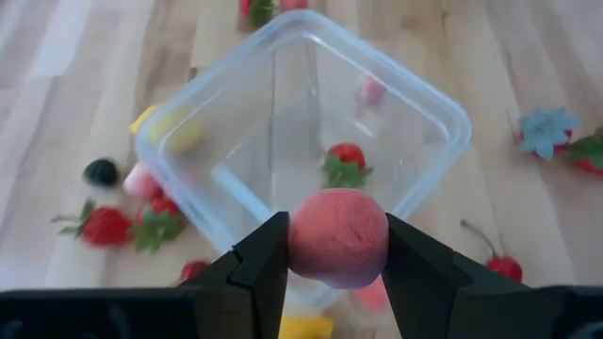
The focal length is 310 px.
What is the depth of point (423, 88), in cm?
20.3
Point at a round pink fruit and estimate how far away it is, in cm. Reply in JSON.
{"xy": [337, 234], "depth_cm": 8.8}
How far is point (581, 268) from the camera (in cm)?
21.7
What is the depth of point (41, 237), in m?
0.249
